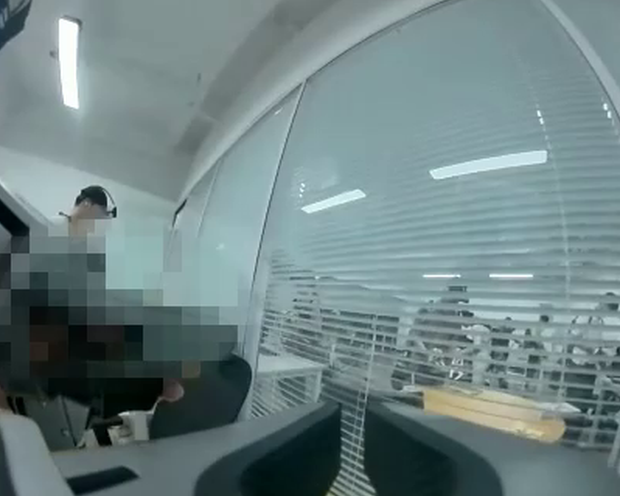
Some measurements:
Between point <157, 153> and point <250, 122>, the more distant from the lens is point <157, 153>.
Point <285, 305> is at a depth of 727 mm.
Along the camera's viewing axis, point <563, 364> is 186 mm out.
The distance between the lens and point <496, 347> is 273 mm.
